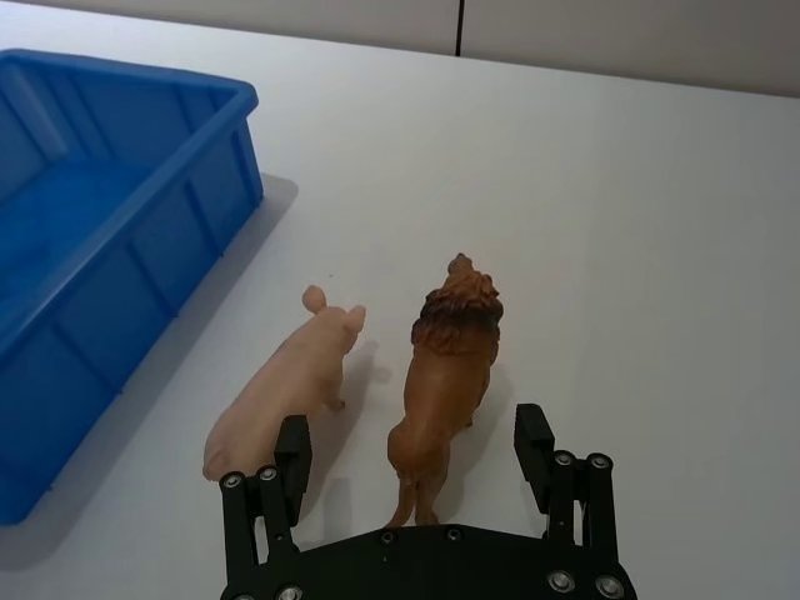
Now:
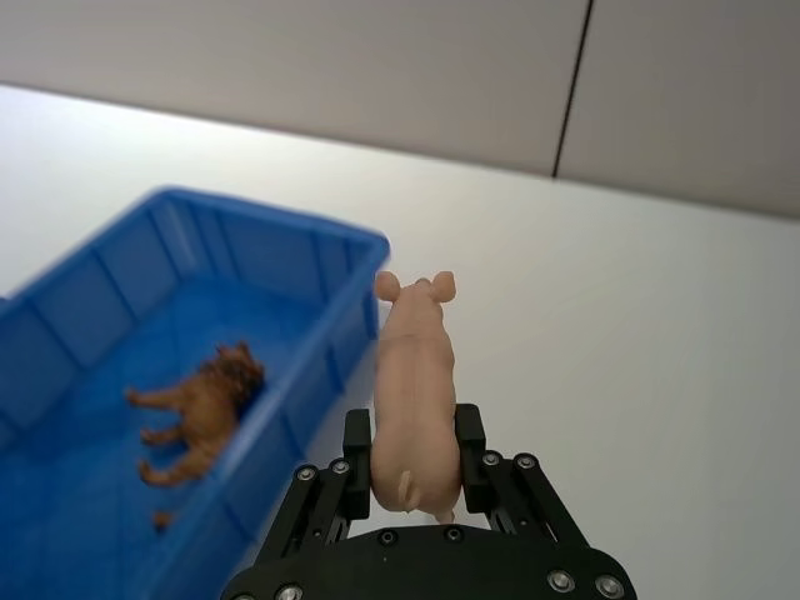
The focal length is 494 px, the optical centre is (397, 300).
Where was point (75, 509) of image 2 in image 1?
out of view
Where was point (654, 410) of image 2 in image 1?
[538, 247]
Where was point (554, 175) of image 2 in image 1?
[457, 54]
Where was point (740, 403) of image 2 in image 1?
[621, 235]
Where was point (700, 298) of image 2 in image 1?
[592, 150]
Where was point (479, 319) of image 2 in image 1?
[369, 181]
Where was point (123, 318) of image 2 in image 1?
out of view
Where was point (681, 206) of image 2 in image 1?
[581, 74]
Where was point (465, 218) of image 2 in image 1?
[361, 94]
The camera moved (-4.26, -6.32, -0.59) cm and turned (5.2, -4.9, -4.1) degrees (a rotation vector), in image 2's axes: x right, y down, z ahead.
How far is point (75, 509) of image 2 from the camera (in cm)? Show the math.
Same point in image 1: out of view, so can't triangulate
Depth by eye: about 25.3 cm
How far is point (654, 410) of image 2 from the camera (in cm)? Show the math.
Same point in image 1: (538, 247)
Lens distortion: small
With the camera's turn undone = (538, 247) rotated by (-5.2, 4.9, 4.1) degrees = (586, 303)
Shift in y = 303 - 410 = -107 px
Pixels from centre = 303 - 300 = 3 px
Depth = (focal length * move down - pixels from centre * move ahead) / shift = (494 * (-6.32) - 3 * (-0.59)) / (-107) = (-3122.08 - (-1.77)) / (-107) = -3120.31 / (-107) = 29.2 cm
